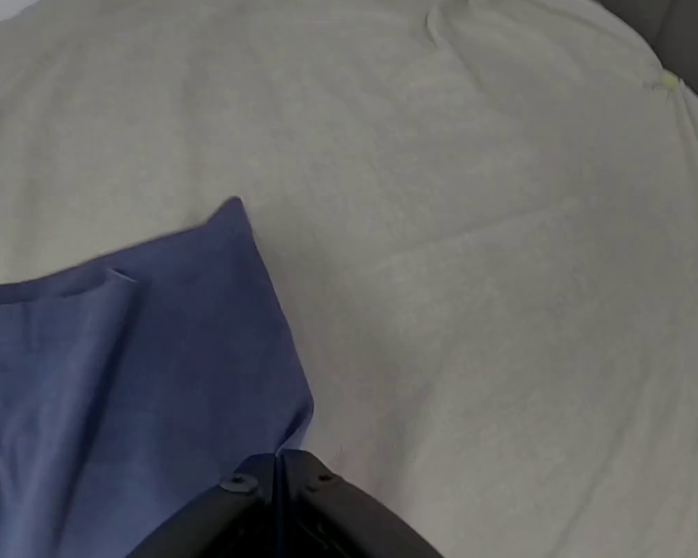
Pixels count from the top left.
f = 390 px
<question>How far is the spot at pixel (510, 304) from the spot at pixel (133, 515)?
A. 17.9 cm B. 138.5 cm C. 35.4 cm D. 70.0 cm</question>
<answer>A. 17.9 cm</answer>
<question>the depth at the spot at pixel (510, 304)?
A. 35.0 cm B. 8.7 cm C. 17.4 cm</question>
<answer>C. 17.4 cm</answer>
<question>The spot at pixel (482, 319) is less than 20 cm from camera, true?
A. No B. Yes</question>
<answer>B. Yes</answer>
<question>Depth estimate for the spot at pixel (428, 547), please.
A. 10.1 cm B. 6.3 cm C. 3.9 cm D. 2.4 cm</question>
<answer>B. 6.3 cm</answer>
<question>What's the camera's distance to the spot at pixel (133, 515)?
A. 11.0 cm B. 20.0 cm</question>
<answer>A. 11.0 cm</answer>
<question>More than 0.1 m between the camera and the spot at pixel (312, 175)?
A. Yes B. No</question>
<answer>A. Yes</answer>
